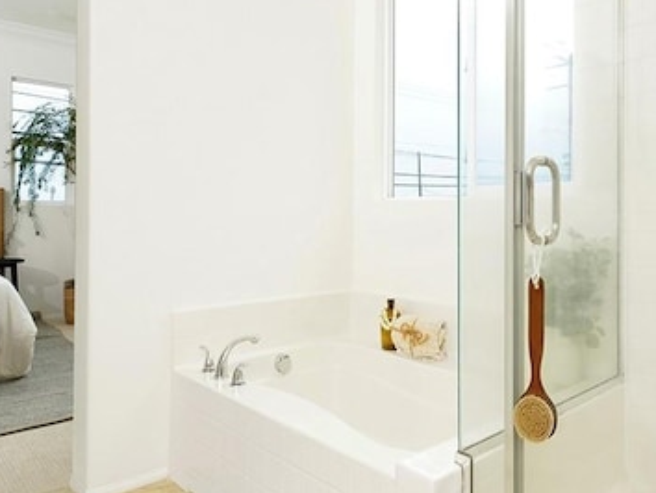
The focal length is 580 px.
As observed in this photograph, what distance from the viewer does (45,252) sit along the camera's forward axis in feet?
19.5

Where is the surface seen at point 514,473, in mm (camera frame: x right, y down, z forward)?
(412, 495, 1264)

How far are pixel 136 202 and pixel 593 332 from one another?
164cm

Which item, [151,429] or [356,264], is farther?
[356,264]

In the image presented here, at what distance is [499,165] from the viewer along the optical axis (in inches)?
50.1

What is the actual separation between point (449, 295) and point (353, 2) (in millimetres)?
1547

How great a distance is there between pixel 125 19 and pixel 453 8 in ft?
4.35

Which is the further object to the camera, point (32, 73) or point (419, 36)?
point (32, 73)

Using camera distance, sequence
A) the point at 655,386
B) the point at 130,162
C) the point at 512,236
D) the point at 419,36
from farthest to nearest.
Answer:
1. the point at 419,36
2. the point at 130,162
3. the point at 655,386
4. the point at 512,236

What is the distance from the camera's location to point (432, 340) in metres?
2.38

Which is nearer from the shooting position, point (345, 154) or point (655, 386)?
point (655, 386)

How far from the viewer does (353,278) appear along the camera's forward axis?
2922mm

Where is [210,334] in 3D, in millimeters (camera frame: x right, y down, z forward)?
(-459, 346, 2415)

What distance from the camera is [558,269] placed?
141 cm

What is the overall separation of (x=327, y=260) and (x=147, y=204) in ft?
3.01

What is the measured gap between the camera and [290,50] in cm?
262

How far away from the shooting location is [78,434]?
7.28 ft

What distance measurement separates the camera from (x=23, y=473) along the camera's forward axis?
2415mm

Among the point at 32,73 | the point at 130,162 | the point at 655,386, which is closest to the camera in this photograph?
the point at 655,386

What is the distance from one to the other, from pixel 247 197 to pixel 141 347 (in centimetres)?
73

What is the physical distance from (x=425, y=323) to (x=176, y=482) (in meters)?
1.12

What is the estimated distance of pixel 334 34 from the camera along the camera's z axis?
9.16 feet

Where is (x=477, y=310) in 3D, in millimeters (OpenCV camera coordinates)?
(347, 146, 1318)
